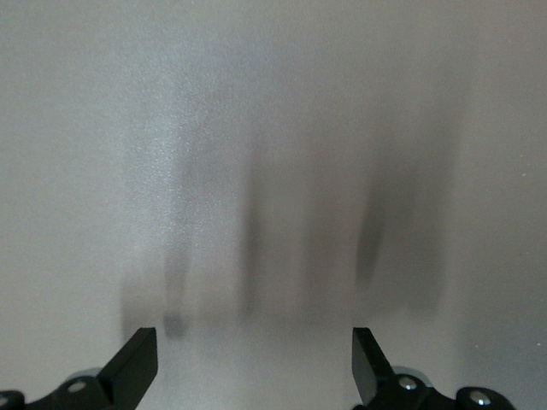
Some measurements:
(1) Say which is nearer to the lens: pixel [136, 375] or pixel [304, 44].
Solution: It's pixel [136, 375].
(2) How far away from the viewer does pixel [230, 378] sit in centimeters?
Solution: It's roughly 16.9cm from the lens.
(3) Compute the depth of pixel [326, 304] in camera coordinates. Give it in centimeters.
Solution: Pixel [326, 304] sits about 16.8cm away.
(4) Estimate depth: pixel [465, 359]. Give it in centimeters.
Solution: 17.7cm or so.
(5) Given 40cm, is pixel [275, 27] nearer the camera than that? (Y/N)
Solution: Y.
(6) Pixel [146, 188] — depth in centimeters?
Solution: Roughly 15.4cm from the viewpoint.
